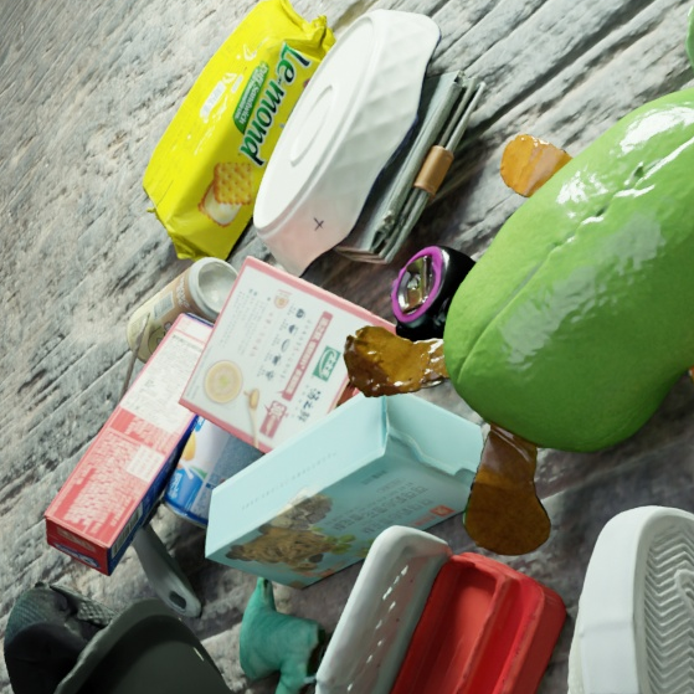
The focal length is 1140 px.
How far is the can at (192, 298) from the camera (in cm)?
98.0
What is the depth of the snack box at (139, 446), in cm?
85.8
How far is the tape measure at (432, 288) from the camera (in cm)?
68.7
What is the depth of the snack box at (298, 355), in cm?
76.0
